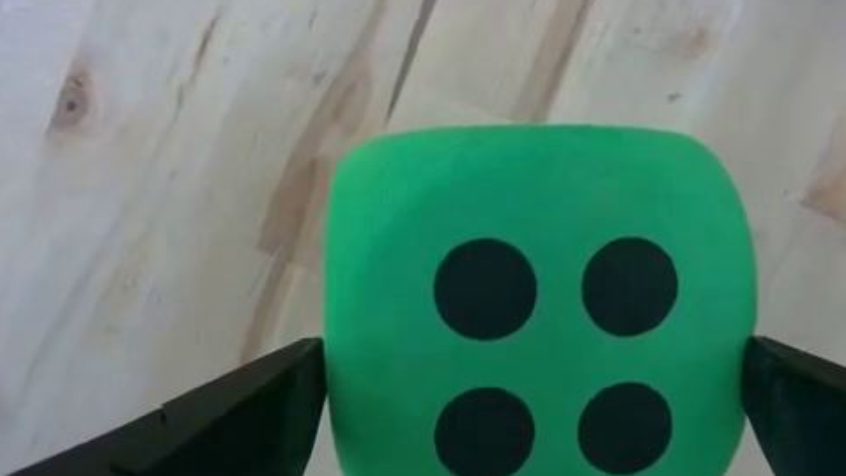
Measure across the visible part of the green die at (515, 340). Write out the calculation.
Actual size ≈ 7.3 cm
Endpoints: (326, 340), (746, 340)
Size in the image = 746 − 326 = 420 px
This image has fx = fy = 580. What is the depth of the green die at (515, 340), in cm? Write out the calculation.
Distance = focal length × actual size ÷ size in the image = 580 × 7.3 ÷ 420 = 10.1 cm
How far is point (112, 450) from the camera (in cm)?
6.3
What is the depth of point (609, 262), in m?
0.096
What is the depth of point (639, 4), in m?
0.172
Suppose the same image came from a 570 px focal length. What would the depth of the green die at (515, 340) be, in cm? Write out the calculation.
Distance = focal length × actual size ÷ size in the image = 570 × 7.3 ÷ 420 = 9.9 cm
